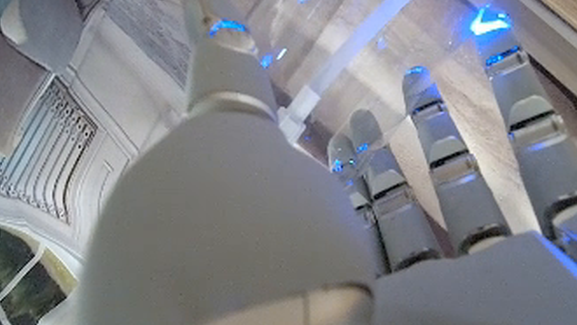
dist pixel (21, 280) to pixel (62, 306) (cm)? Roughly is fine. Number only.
9
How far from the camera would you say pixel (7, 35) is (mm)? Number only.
589
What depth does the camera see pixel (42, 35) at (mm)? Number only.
547
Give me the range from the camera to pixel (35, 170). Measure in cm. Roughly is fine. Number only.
56
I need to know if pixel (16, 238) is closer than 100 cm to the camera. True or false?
true
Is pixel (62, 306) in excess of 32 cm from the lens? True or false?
true
